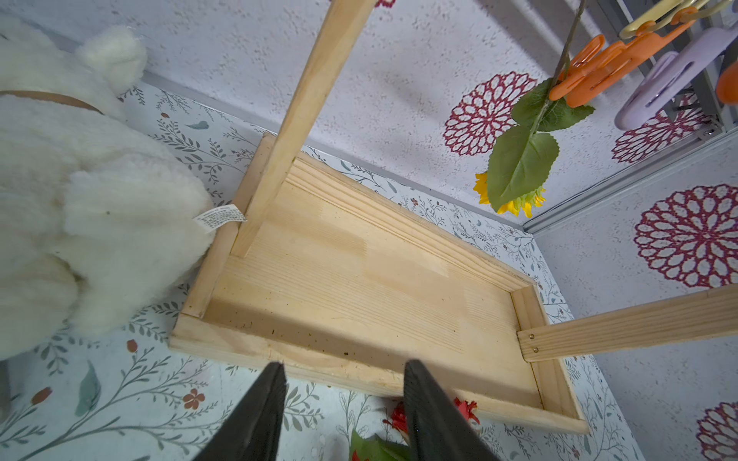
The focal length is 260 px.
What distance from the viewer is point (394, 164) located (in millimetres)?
557

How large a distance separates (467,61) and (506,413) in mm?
462

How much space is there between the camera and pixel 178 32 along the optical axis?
1.089ft

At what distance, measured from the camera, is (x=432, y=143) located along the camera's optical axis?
0.525m

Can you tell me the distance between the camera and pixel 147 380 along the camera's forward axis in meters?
0.199

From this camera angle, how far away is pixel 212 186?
0.311 metres

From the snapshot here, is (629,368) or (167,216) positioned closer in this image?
(167,216)

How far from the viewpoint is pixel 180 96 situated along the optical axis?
349 millimetres

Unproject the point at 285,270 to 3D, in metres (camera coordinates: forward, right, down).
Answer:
(0.297, -0.075, 0.045)

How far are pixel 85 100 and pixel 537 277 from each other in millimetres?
843

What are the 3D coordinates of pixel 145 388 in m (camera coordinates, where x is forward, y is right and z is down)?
(0.197, -0.156, 0.114)

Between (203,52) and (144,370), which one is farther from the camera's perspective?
(203,52)

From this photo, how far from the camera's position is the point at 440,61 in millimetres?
396

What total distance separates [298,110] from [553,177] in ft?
2.445

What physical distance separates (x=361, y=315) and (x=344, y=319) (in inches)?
1.03

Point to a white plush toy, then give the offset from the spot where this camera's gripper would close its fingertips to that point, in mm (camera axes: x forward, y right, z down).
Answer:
(79, 199), offset (38, -140, -65)

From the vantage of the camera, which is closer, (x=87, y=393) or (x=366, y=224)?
(x=87, y=393)

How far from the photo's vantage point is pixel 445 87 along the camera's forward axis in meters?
0.429
